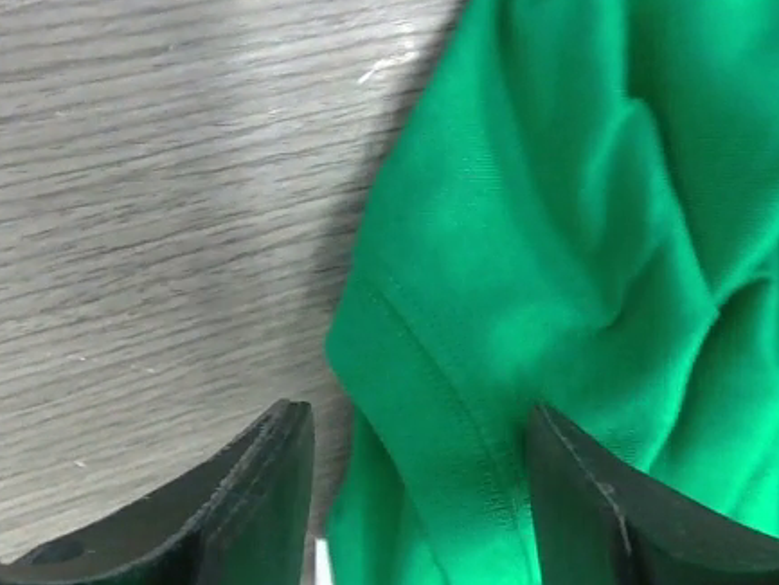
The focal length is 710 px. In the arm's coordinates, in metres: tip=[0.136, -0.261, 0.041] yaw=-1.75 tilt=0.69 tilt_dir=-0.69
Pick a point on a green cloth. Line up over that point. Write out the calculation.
Green cloth: pixel (691, 193)
Spot straight below the gripper: (419, 423)
Error right in the image ≈ 0.049 m
Error up in the image ≈ 0.048 m
Image right, in the arm's axes = (cos(yaw), sin(yaw)) = (cos(-1.75), sin(-1.75)) = (-0.178, -0.984)
Image up, in the arm's axes = (-sin(yaw), cos(yaw)) = (0.984, -0.178)
Move = error right × image right + error up × image up = 0.049 × (-0.178, -0.984) + 0.048 × (0.984, -0.178) = (0.039, -0.057) m
Target = tip + move = (0.136, -0.261) + (0.039, -0.057) = (0.175, -0.318) m
Length of the move = √(0.039² + (-0.057)²) = 0.069 m
Lined up before moving (within 0.02 m)? 0.069 ≥ 0.02, so no
